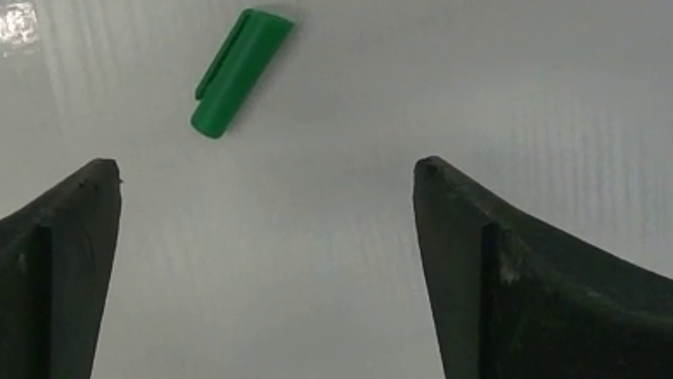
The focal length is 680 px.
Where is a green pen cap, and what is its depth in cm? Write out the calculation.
Position in the image: (256, 35)
Opposite edges: (197, 128), (271, 14)
Apparent span = sqrt((271 - 197)**2 + (128 - 14)**2) = 136 px
Real span ~ 4.0 cm
Depth = focal length * real span / apparent span = 680 * 4.0 / 136 = 20.0 cm
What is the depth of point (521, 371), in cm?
8.6
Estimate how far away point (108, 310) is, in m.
0.226
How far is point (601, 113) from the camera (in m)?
0.198
